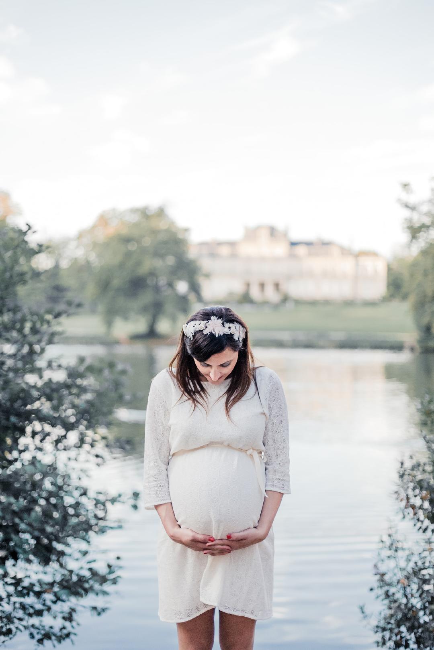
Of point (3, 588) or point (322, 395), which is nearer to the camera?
point (3, 588)

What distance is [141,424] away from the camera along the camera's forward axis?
9742 mm

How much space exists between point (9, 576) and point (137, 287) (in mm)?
34594

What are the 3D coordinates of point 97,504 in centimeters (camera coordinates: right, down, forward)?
(-56, 84, 347)

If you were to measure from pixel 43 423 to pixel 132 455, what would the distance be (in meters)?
3.92

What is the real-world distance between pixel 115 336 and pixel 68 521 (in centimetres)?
3406

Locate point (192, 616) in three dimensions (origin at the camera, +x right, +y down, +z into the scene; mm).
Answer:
(-68, 815, 2064)

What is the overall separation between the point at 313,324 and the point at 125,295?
11.3 metres

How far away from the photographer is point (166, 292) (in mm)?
37438

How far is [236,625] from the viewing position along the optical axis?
2.10 metres

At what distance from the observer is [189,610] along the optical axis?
81.4 inches

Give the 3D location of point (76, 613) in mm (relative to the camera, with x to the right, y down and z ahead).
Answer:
(-700, 1444, 3701)

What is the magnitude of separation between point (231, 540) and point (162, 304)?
35.3m

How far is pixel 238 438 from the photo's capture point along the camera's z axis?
2045 millimetres

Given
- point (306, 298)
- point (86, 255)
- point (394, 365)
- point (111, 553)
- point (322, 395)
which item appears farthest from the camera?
point (306, 298)

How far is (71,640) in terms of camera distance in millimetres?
3408

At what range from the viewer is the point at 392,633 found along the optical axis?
332 centimetres

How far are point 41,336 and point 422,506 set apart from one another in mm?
2021

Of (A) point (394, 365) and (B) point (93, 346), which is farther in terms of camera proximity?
(B) point (93, 346)

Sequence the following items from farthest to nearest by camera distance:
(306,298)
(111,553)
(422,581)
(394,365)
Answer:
(306,298) → (394,365) → (111,553) → (422,581)

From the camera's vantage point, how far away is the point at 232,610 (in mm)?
2041

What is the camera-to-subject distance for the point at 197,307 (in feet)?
140

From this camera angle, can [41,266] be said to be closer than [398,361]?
Yes
